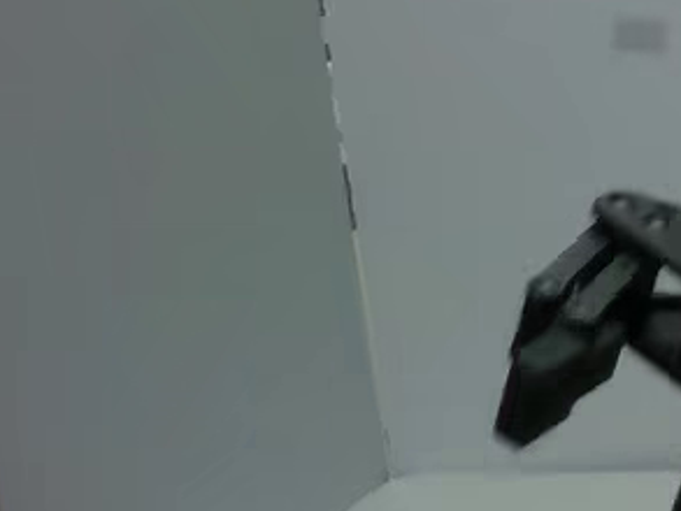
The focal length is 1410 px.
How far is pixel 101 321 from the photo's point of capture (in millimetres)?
690

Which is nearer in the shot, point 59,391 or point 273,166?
point 59,391

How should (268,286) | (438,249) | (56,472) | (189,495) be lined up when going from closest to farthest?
1. (56,472)
2. (189,495)
3. (268,286)
4. (438,249)

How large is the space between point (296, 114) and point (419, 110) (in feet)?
0.30

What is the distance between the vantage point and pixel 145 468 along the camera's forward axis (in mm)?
712

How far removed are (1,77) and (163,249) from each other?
151mm

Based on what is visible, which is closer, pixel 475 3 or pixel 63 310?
pixel 63 310

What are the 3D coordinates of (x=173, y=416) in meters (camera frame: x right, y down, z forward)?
(-0.088, 0.086, 0.744)

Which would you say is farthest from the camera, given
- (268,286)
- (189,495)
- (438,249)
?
(438,249)

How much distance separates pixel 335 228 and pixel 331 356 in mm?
90

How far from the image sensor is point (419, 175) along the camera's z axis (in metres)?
0.97

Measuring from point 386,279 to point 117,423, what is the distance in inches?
13.12

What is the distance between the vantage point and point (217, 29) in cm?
83.0

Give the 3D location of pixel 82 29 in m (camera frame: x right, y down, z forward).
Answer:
(-0.128, -0.113, 0.699)

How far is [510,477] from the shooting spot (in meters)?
0.95

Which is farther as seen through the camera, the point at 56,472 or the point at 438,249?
the point at 438,249

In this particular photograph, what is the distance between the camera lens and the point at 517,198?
3.104 ft

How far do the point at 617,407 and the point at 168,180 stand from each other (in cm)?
35.4

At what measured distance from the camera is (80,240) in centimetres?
67.9

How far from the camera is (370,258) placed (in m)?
0.99

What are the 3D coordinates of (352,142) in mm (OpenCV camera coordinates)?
(8, -78, 981)

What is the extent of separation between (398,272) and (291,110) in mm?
146

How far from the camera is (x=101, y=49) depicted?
28.09 inches
